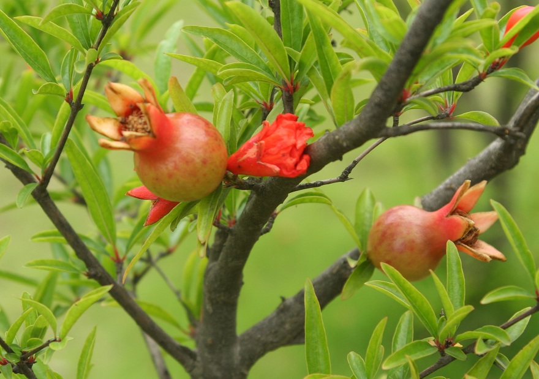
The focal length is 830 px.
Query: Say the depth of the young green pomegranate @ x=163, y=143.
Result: 311 millimeters
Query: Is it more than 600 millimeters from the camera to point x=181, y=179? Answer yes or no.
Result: no
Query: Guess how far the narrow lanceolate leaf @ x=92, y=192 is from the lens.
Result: 440 millimeters
